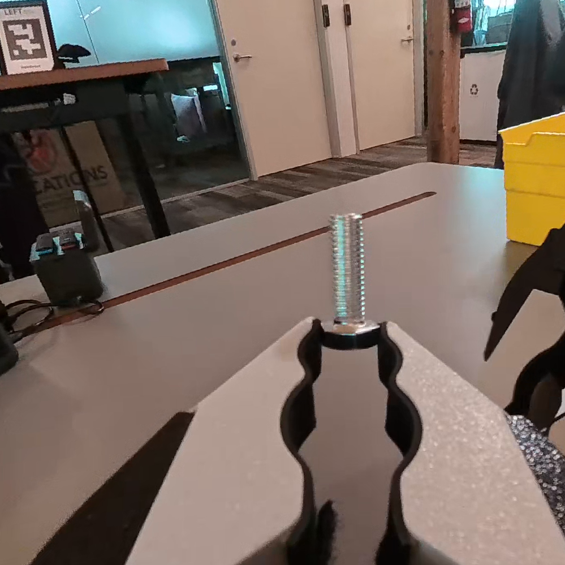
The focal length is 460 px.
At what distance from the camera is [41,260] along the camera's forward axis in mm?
470

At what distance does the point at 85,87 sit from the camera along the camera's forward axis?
5.362 ft

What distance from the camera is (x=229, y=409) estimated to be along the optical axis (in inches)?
3.68

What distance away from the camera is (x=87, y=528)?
0.226ft

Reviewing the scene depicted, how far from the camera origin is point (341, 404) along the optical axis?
0.264 meters

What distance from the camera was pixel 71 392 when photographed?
33.6 cm

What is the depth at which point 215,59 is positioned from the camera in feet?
13.715

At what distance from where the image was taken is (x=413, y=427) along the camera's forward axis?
8.6cm

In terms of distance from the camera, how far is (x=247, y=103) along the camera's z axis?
4.319 metres
